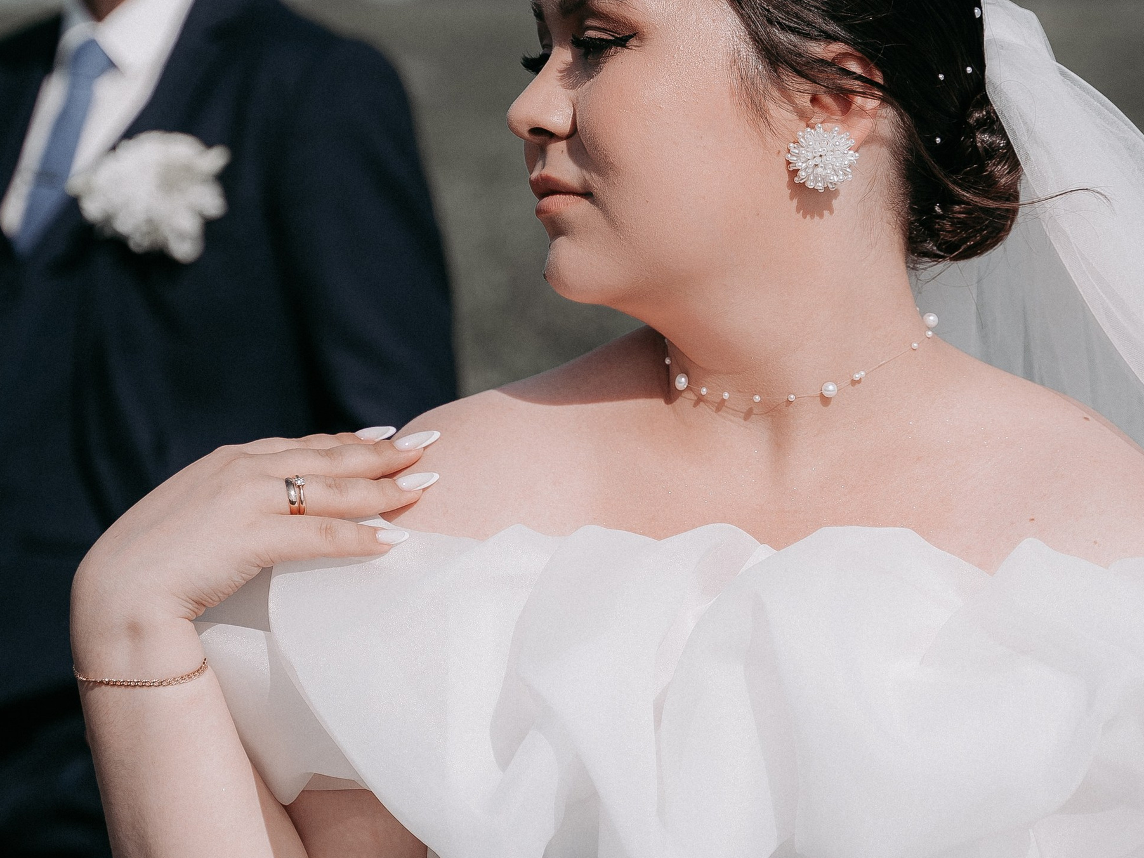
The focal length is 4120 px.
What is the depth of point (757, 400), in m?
1.91
